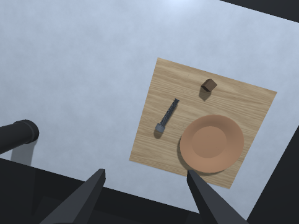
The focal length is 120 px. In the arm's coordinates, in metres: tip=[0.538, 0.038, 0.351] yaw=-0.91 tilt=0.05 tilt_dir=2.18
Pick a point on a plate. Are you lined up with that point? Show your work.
Plate: at (212, 143)
Going straight down, the gripper lands at: (151, 108)
Gap right in the picture ≈ 0.216 m
Gap up in the picture ≈ -0.120 m
Picture right, in the arm's axes = (cos(yaw), sin(yaw)) = (cos(-0.91), sin(-0.91)) = (0.614, -0.790)
Picture up, in the arm's axes = (-sin(yaw), cos(yaw)) = (0.790, 0.614)
Move = gap right × picture right + gap up × picture up = 0.216 × (0.614, -0.790) + (-0.120) × (0.790, 0.614) = (0.038, -0.244) m
Goal = tip + move = (0.538, 0.038) + (0.038, -0.244) = (0.576, -0.206) m
Length of the move = √(0.038² + (-0.244)²) = 0.247 m
Lined up (within 0.02 m)? 0.247 ≥ 0.02, so no
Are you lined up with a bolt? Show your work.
Bolt: at (165, 119)
Going straight down, the gripper lands at: (151, 108)
Gap right in the picture ≈ 0.047 m
Gap up in the picture ≈ -0.030 m
Picture right, in the arm's axes = (cos(yaw), sin(yaw)) = (cos(-0.91), sin(-0.91)) = (0.614, -0.790)
Picture up, in the arm's axes = (-sin(yaw), cos(yaw)) = (0.790, 0.614)
Move = gap right × picture right + gap up × picture up = 0.047 × (0.614, -0.790) + (-0.030) × (0.790, 0.614) = (0.005, -0.056) m
Goal = tip + move = (0.538, 0.038) + (0.005, -0.056) = (0.543, -0.018) m
Length of the move = √(0.005² + (-0.056)²) = 0.056 m
Lined up (within 0.02 m)? 0.056 ≥ 0.02, so no
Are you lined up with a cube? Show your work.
Cube: at (208, 85)
Going straight down, the gripper lands at: (151, 108)
Gap right in the picture ≈ 0.173 m
Gap up in the picture ≈ 0.081 m
Picture right, in the arm's axes = (cos(yaw), sin(yaw)) = (cos(-0.91), sin(-0.91)) = (0.614, -0.790)
Picture up, in the arm's axes = (-sin(yaw), cos(yaw)) = (0.790, 0.614)
Move = gap right × picture right + gap up × picture up = 0.173 × (0.614, -0.790) + 0.081 × (0.790, 0.614) = (0.170, -0.087) m
Goal = tip + move = (0.538, 0.038) + (0.170, -0.087) = (0.708, -0.049) m
Length of the move = √(0.170² + (-0.087)²) = 0.191 m
Lined up (within 0.02 m)? 0.191 ≥ 0.02, so no
